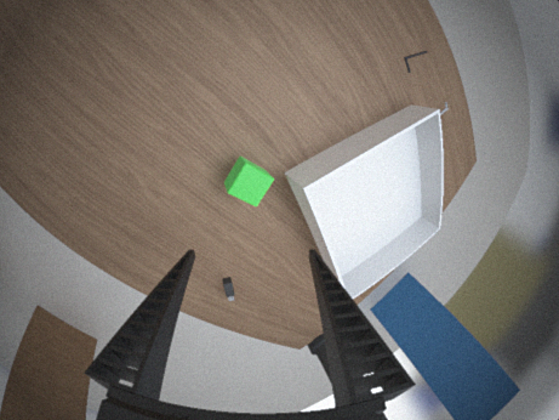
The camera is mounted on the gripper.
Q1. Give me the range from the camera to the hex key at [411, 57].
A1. ~9.2 inches

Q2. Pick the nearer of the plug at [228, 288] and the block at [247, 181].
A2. the block

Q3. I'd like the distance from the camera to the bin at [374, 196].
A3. ~12.4 inches

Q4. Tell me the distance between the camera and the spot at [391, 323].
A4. ~62.7 inches

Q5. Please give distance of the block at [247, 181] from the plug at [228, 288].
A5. ~6.3 inches

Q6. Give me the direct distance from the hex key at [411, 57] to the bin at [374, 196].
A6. ~8.9 inches

